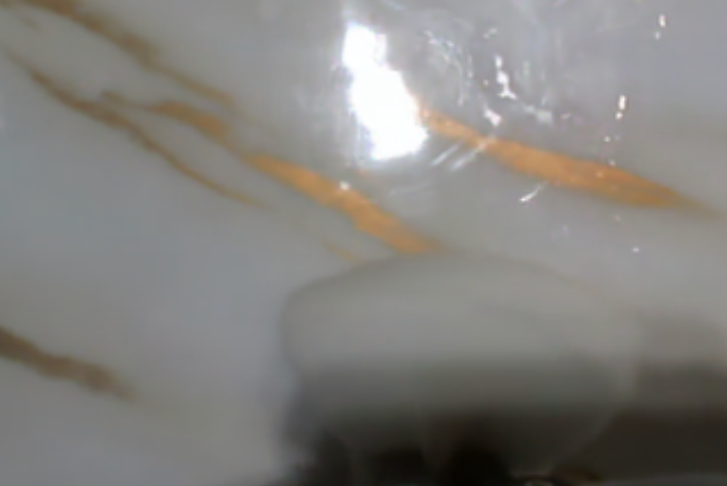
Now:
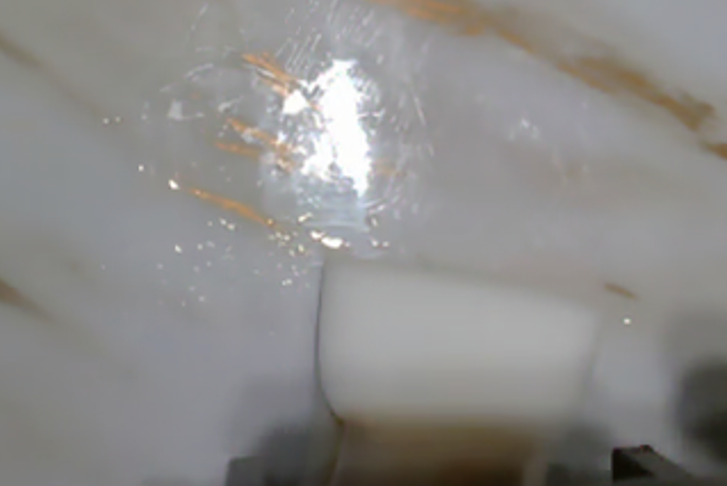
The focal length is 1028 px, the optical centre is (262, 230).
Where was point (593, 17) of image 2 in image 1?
out of view
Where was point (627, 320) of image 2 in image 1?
out of view
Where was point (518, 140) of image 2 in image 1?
out of view
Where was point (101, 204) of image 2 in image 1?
out of view
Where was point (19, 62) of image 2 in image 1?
out of view
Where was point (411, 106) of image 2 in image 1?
out of view
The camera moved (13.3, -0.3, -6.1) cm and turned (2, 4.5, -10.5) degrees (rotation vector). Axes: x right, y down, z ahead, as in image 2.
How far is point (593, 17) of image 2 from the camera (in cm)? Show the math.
Match in image 1: out of view, so can't triangulate
Estimated depth ≈ 28.0 cm
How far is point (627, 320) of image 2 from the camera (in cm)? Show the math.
Match in image 1: out of view, so can't triangulate
Estimated depth ≈ 27.6 cm
